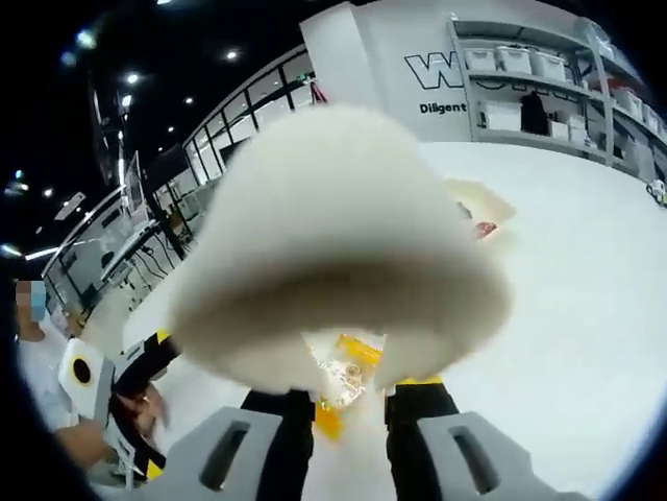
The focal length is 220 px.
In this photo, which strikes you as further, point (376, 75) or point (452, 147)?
point (376, 75)

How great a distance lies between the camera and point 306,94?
260.7cm

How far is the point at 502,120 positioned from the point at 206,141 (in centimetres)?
575.3

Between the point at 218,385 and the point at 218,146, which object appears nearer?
the point at 218,385

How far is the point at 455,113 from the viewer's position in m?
1.761

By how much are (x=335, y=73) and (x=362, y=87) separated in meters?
0.370

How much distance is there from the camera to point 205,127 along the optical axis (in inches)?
148.53

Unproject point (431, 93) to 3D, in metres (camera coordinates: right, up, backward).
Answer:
(0.938, 1.811, -1.738)

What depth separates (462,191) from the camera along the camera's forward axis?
0.313 metres

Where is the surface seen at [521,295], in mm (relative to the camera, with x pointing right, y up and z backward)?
(171, -34, -161)

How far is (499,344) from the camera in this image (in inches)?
5.35

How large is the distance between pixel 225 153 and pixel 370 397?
2992mm

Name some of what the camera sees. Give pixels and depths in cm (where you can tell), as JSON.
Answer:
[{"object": "yellow packet", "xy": [360, 350]}, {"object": "container", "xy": [480, 204], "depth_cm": 27.3}]

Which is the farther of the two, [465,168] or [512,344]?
[465,168]

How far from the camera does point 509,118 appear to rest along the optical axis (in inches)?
48.32

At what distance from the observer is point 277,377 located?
2.75 inches

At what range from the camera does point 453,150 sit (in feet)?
2.128

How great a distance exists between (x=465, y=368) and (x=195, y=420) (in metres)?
0.252
